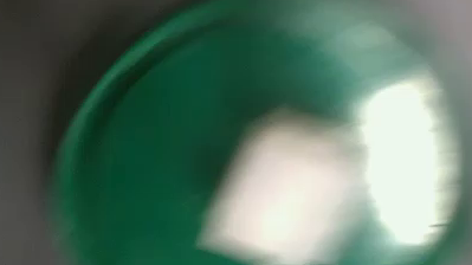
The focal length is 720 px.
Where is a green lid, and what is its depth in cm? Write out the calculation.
Pixel: (327, 53)
Edge pixels: (57, 160), (470, 160)
Apparent span = 470 − 57 = 413 px
Actual span ≈ 9.7 cm
Distance = focal length × actual span / apparent span = 720 × 9.7 / 413 = 16.9 cm
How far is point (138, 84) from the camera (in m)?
0.159
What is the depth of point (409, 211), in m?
0.178
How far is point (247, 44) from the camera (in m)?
0.159
